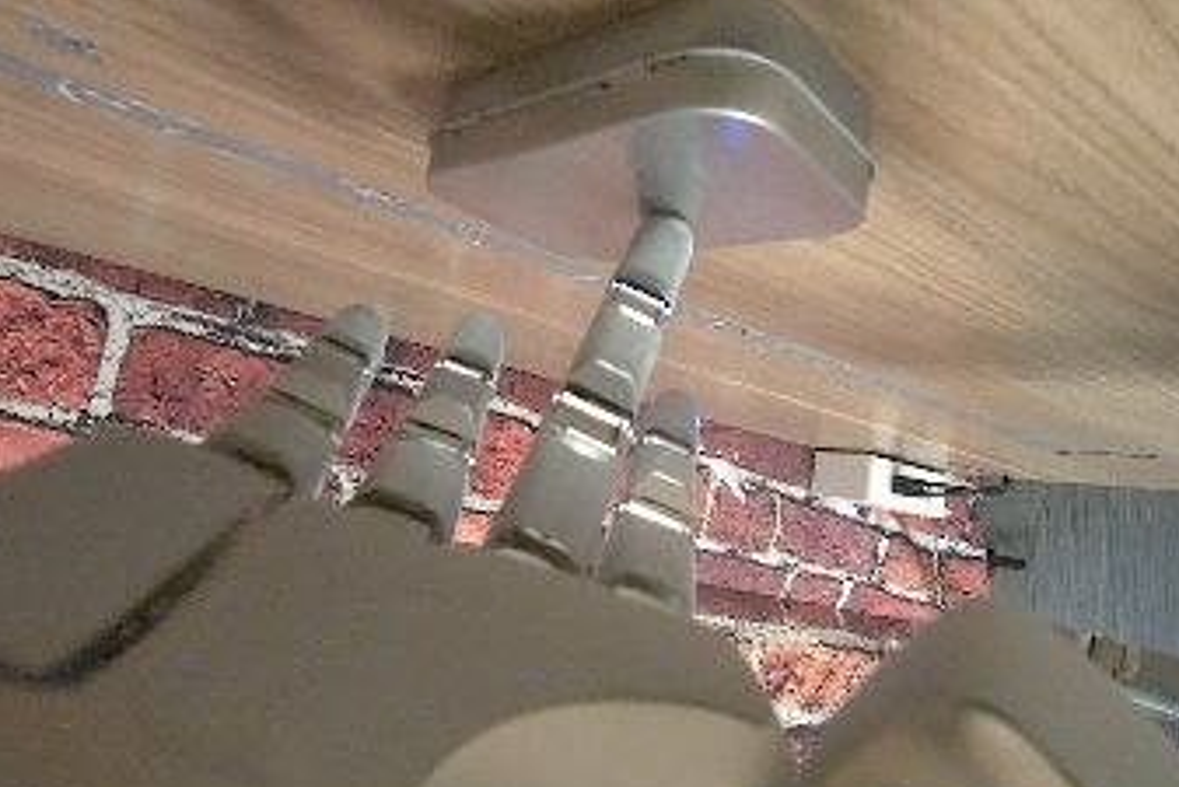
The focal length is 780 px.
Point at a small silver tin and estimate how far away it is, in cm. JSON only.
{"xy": [655, 120], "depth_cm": 13.3}
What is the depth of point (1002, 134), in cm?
16.4
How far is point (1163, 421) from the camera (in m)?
0.429
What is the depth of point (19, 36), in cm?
18.9
